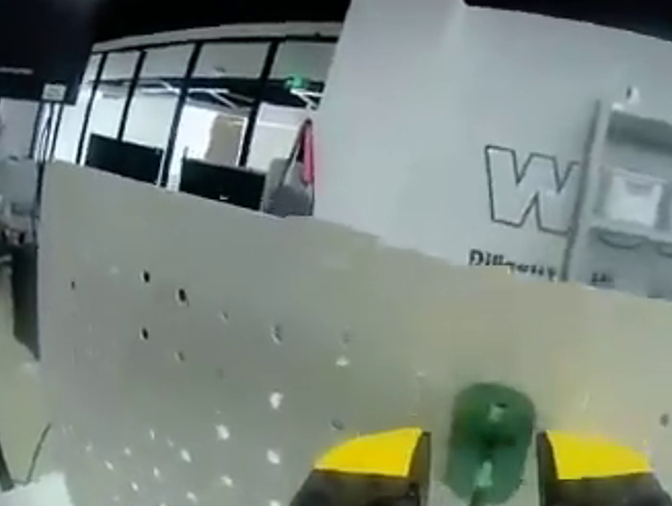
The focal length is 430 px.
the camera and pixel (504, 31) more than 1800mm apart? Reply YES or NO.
YES
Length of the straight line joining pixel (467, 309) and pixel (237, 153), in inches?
157.5in
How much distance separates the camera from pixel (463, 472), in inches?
4.7in
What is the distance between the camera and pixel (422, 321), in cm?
12.7cm
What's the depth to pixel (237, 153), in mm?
3893mm
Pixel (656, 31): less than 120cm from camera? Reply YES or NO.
NO
